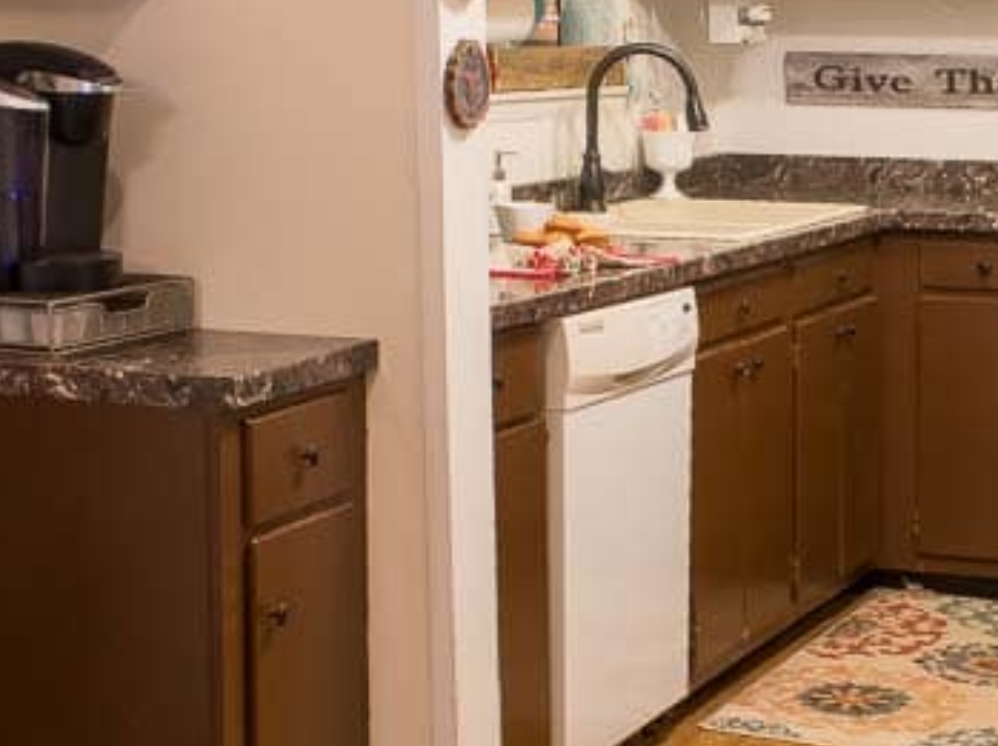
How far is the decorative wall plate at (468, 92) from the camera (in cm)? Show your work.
Edge pixels: (468, 39), (468, 134)
Actual size ≈ 13.2 cm
Size in pixels = 134 - 39 = 95 px
Focal length ≈ 2390 px
Distance from the camera = focal length × actual size / size in pixels = 2390 × 13.2 / 95 = 332.1 cm
